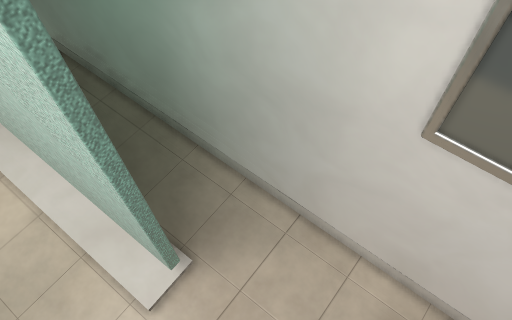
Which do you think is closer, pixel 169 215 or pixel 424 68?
pixel 424 68

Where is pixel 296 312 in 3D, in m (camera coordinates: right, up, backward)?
(0.152, -0.573, -1.481)

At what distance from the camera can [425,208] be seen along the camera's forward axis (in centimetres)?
110.5

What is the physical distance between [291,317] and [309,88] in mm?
881

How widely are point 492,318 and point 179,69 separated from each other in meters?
1.376

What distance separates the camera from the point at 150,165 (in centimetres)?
184.6

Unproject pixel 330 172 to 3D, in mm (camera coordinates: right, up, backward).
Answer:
(246, -41, -1299)

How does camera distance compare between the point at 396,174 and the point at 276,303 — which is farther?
the point at 276,303

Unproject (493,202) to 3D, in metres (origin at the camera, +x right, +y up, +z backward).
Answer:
(0.556, -0.100, -0.923)

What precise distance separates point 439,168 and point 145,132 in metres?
1.413

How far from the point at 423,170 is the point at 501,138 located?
240 millimetres

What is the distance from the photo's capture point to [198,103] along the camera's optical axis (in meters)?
1.583

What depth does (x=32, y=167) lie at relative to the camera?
71.90 inches

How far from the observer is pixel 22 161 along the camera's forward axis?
184.5 centimetres

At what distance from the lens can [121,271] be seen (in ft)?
5.102

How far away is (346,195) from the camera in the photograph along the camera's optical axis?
1.336 metres

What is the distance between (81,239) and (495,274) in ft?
4.893

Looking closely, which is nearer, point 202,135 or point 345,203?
point 345,203

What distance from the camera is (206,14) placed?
1134 mm

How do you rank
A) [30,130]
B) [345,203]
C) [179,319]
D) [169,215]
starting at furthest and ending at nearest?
[169,215]
[179,319]
[345,203]
[30,130]

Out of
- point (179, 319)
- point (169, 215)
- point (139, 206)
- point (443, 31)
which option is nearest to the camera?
point (443, 31)

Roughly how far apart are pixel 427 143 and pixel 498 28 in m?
0.341

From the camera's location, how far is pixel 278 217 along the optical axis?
5.544 ft
